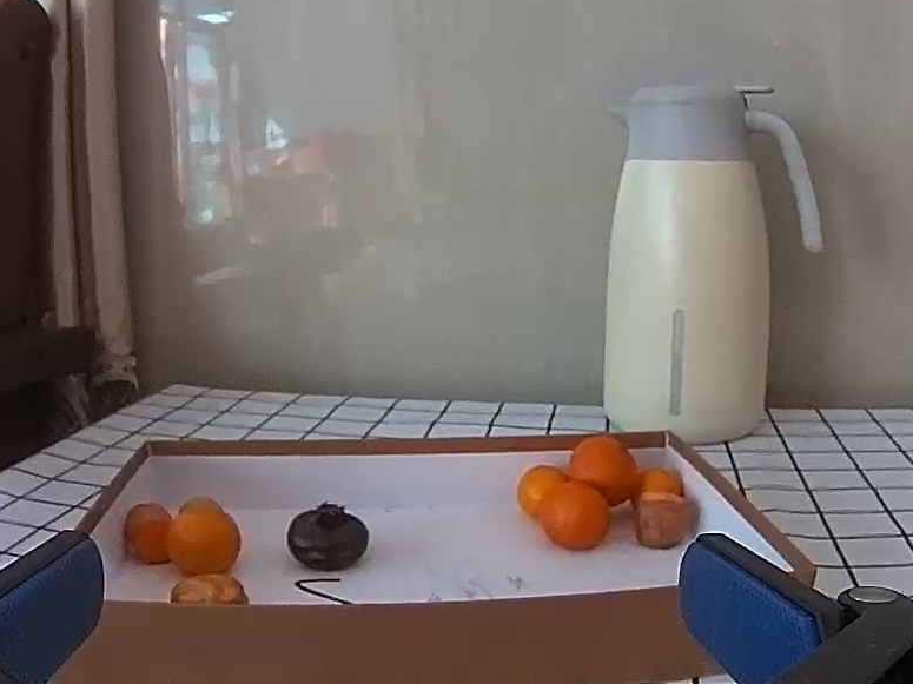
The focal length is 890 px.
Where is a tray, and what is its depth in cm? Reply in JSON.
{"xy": [443, 617], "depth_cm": 33.5}
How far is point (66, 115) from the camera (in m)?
0.851
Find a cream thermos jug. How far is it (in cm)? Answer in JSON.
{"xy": [686, 293], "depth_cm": 63.9}
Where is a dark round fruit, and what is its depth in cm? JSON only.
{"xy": [325, 537], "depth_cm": 45.8}
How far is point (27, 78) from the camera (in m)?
0.806
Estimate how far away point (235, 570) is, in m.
0.463
